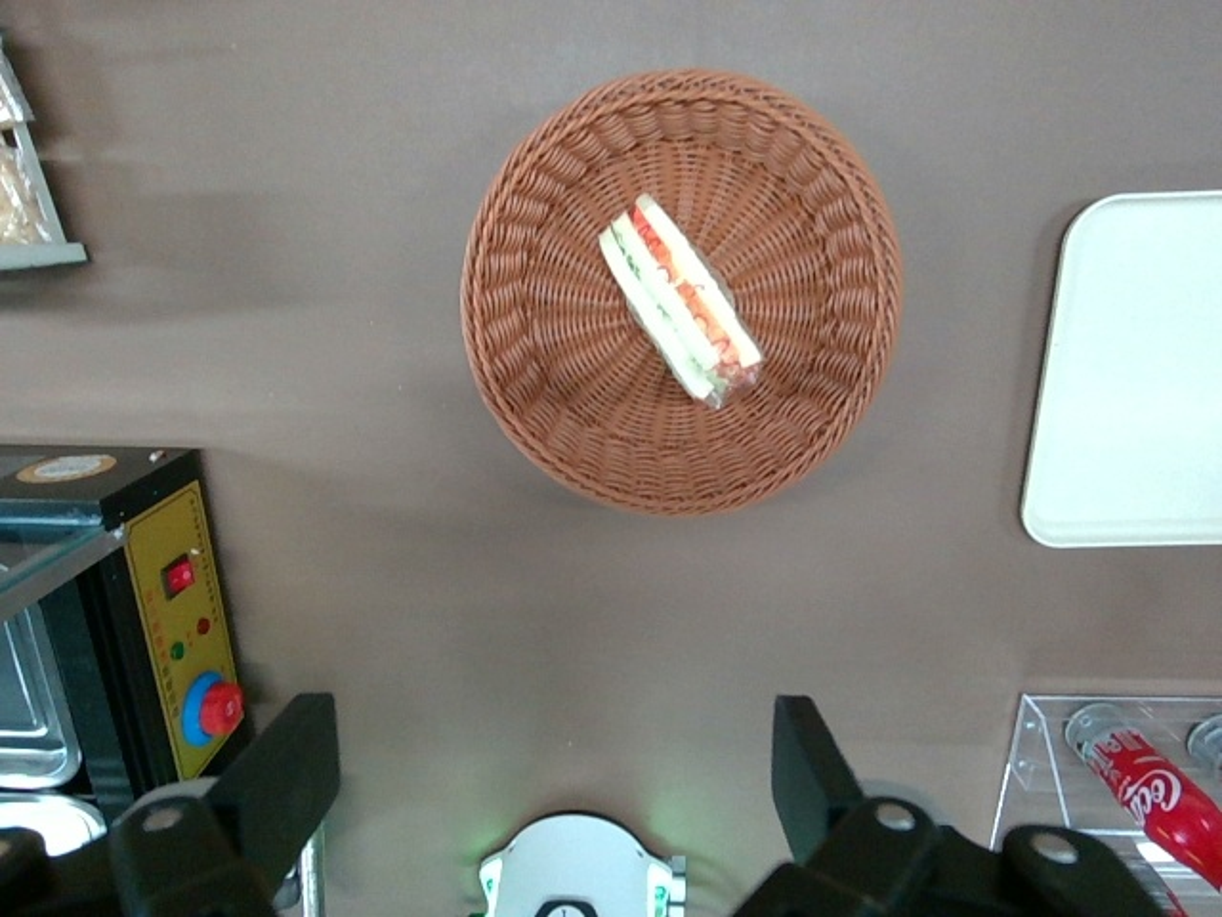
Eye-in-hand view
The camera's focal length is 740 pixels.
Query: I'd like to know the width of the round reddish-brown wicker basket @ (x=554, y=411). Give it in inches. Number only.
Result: 11
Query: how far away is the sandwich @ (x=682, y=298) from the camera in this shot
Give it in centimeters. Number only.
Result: 45
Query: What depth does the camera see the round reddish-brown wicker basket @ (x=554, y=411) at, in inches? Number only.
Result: 22
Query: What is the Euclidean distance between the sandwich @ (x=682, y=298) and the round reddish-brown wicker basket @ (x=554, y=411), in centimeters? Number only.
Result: 15
